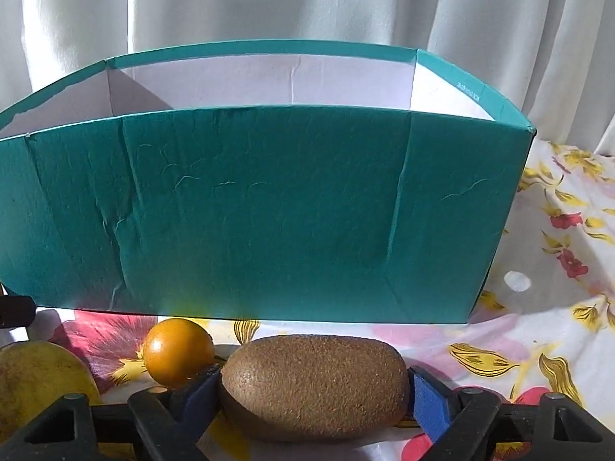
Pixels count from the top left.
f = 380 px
Is this statement false or true: the brown kiwi seen at x=315, y=385 is not to the right of the yellow-green mango seen at x=32, y=390?
Answer:
false
If the photo were flipped vertically, which side would the yellow-green mango seen at x=32, y=390 be on, right or left?
Answer:
left
The cloth seen at x=611, y=304 would linger in the frame longest under a pan in which direction, right or left?
Answer:
right
